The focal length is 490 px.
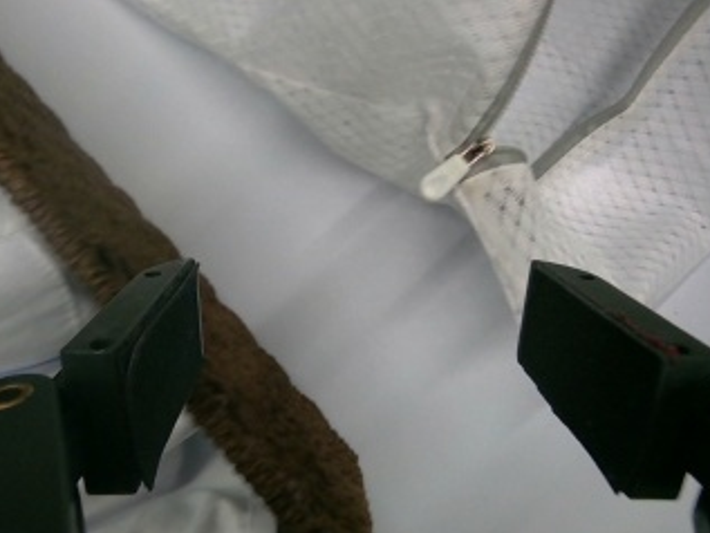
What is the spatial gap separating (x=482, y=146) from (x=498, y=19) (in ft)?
0.132

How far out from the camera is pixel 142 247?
0.549ft

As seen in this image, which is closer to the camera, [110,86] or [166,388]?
[166,388]

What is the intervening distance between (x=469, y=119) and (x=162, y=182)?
14.8cm

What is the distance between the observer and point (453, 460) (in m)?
0.219

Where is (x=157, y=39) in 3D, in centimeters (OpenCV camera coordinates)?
(-10.3, -11.8, 24.4)

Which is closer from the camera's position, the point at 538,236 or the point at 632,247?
the point at 538,236

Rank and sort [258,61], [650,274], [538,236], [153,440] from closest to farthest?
[153,440] < [538,236] < [258,61] < [650,274]

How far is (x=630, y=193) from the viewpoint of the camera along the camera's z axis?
0.791 ft

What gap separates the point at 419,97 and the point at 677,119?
145 millimetres

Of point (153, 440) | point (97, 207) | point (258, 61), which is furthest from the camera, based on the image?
point (258, 61)

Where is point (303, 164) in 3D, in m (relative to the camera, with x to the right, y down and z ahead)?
(-0.026, -0.050, 0.238)

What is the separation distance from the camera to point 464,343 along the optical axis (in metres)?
0.227

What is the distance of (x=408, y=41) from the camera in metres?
0.172

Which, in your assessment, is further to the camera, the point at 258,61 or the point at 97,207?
the point at 258,61

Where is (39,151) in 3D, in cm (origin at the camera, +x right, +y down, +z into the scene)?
(-10.2, -3.7, 14.8)

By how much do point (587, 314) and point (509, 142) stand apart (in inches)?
6.90

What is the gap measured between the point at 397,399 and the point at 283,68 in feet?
0.504

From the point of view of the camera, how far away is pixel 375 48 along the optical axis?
0.591 ft

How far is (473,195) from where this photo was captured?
178 millimetres

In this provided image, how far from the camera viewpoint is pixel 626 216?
0.785 feet

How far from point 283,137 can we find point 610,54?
167 millimetres

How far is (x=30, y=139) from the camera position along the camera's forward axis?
5.94 inches
